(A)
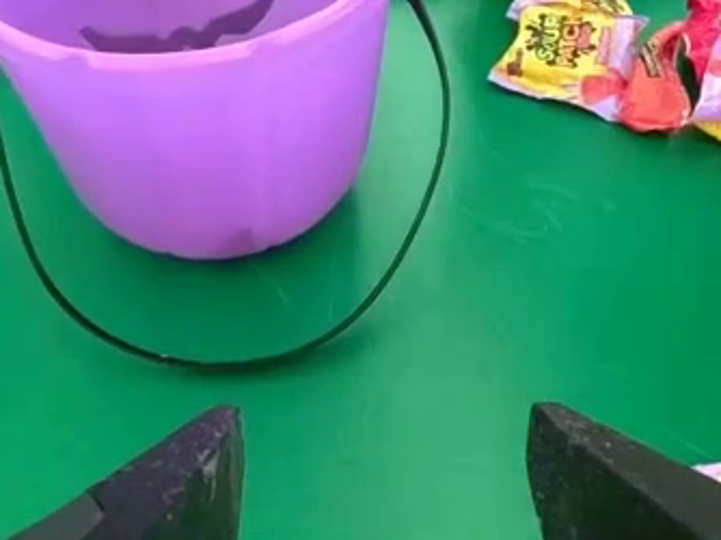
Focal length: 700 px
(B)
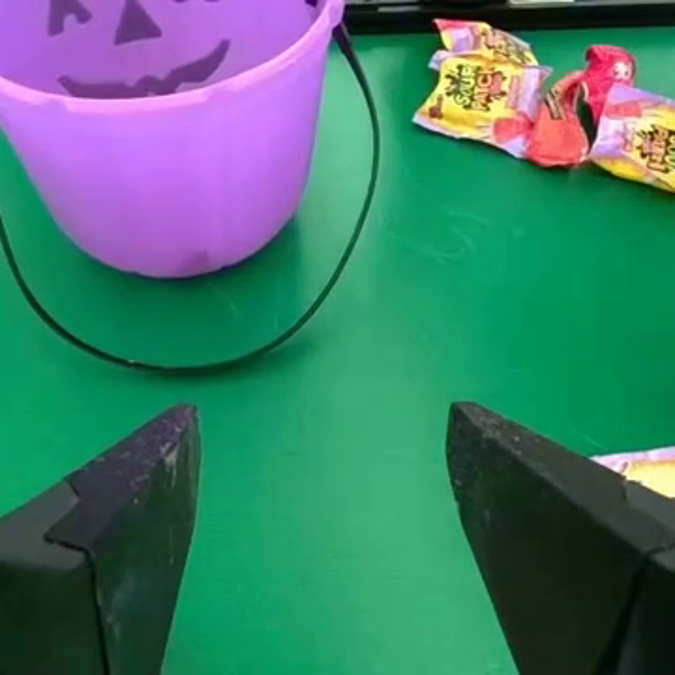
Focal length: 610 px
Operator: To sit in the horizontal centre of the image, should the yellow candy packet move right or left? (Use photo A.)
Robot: left
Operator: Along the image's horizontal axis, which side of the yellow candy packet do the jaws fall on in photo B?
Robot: left
